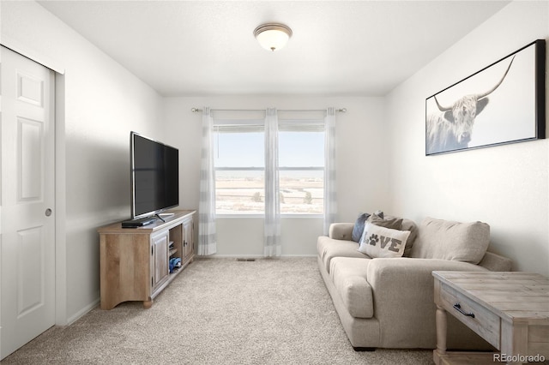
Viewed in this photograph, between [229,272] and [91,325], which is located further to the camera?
[229,272]

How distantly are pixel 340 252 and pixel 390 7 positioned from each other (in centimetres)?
227

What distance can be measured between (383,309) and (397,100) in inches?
120

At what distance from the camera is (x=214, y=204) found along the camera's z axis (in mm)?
4273

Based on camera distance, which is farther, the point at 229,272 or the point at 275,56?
the point at 229,272

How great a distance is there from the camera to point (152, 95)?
3986 mm

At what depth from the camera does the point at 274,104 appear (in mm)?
4340

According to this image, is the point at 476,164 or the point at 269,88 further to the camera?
the point at 269,88

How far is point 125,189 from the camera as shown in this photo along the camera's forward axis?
10.8 ft

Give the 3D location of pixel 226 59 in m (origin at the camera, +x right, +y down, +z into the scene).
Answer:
(-0.52, -1.35, 2.99)

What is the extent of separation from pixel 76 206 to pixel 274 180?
2.51 metres

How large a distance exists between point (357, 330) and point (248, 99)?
352 cm

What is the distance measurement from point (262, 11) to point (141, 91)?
230 centimetres

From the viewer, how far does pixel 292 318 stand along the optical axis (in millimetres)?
2434

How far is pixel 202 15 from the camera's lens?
219 cm

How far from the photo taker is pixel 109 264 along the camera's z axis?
262cm

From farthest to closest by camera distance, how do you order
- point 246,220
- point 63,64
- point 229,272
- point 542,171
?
point 246,220, point 229,272, point 63,64, point 542,171

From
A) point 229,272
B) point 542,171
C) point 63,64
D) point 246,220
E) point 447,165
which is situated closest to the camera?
point 542,171

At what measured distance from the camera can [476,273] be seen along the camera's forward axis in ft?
5.64

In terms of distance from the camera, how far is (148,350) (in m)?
1.98

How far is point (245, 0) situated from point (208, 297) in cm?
274

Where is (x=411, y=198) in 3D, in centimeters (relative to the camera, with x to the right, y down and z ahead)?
(179, 21, 356)

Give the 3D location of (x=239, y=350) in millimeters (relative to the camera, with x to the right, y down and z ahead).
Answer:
(-253, 1219, 1981)
